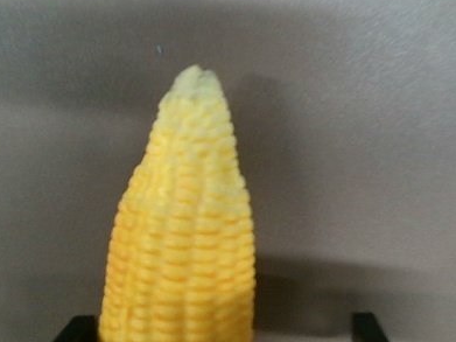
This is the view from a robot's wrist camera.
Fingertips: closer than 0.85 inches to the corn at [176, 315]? no
